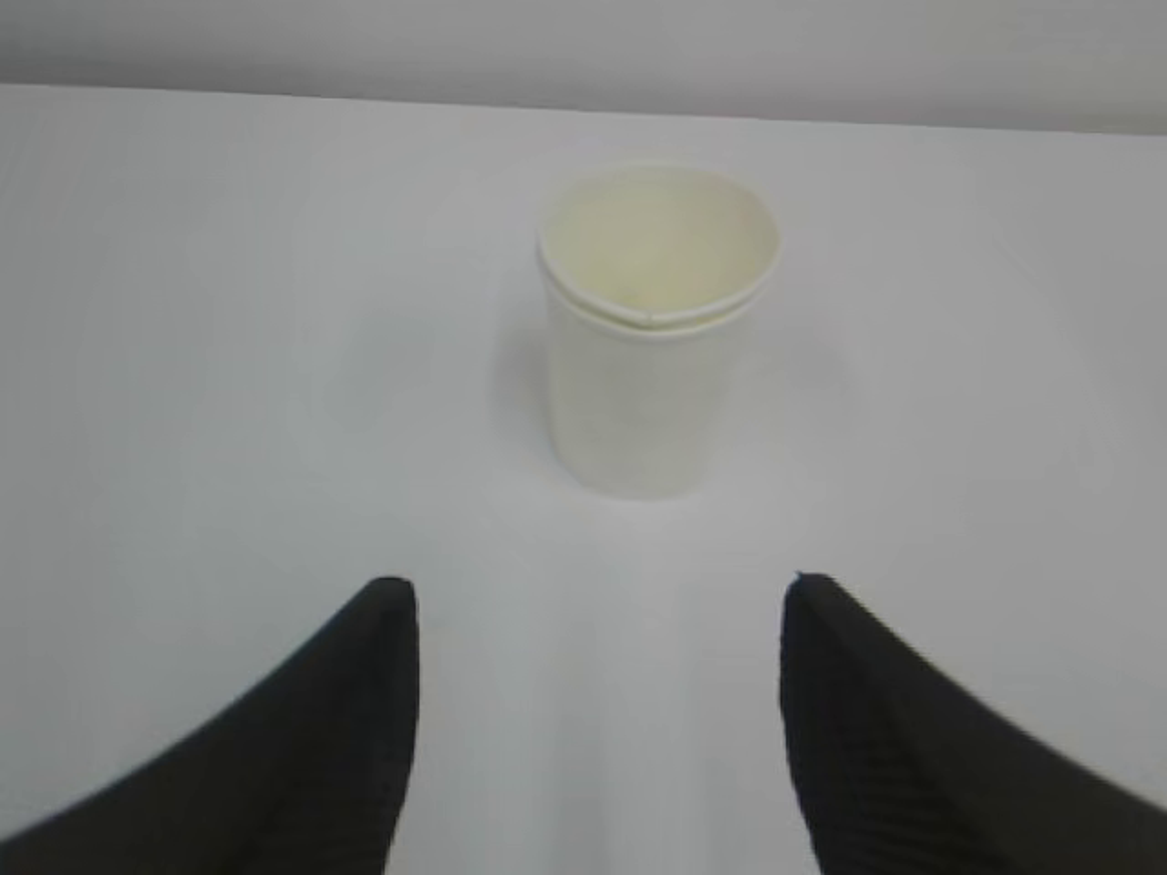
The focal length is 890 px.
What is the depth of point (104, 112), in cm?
44.4
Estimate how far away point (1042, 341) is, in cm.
35.7
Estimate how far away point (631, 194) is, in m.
0.274
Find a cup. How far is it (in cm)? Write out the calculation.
Pixel: (659, 254)
Endpoints: (578, 477), (684, 167)
Size in pixels = sqrt((684 - 578)^2 + (477 - 167)^2) = 328 px
Actual size ≈ 10.2 cm
Depth = focal length * actual size / size in pixels = 890 * 10.2 / 328 = 27.7 cm
